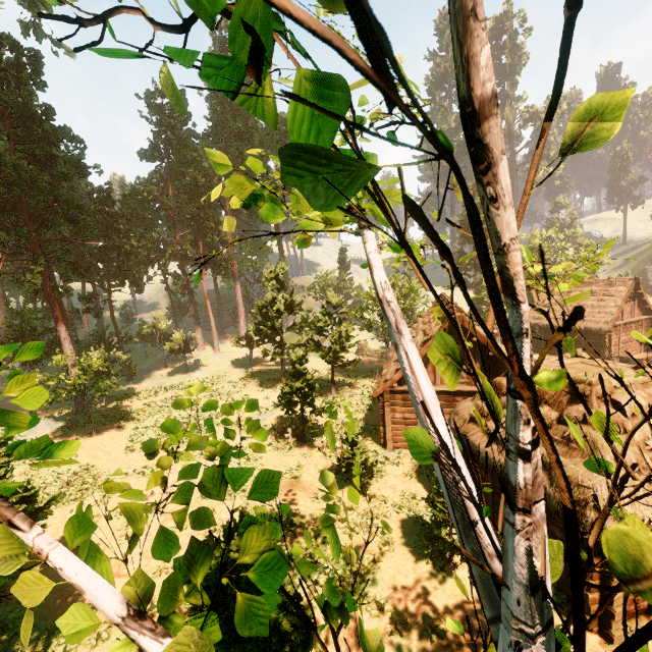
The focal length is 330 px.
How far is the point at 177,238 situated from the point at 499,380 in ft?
150

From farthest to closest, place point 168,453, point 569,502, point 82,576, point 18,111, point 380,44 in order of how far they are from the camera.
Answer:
1. point 18,111
2. point 168,453
3. point 82,576
4. point 569,502
5. point 380,44

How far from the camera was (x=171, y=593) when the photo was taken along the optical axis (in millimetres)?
2027

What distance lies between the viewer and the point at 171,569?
1232 cm

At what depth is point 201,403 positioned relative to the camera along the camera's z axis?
27.8 m

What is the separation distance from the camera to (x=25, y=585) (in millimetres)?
1948

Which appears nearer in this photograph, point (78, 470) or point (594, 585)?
point (594, 585)

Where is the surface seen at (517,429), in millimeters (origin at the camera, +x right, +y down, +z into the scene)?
(709, 384, 1210)

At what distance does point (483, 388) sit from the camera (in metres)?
1.34

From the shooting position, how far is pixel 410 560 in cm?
1190

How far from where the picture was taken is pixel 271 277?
97.7 feet

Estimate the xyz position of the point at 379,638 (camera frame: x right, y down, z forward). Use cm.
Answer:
(55, 322, 337)

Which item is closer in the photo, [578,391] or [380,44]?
[380,44]

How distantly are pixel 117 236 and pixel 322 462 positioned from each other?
3832cm

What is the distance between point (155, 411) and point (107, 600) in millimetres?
28020

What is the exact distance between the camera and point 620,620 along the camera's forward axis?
344 inches

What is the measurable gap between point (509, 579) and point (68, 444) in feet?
11.4

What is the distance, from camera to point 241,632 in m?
1.93

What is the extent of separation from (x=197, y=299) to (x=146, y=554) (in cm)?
6315

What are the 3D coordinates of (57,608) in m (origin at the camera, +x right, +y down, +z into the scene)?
(-9.10, 9.59, 11.05)

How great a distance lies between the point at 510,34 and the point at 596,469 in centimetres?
10504

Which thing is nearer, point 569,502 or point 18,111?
point 569,502

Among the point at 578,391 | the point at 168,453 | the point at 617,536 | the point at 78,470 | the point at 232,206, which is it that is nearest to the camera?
the point at 617,536
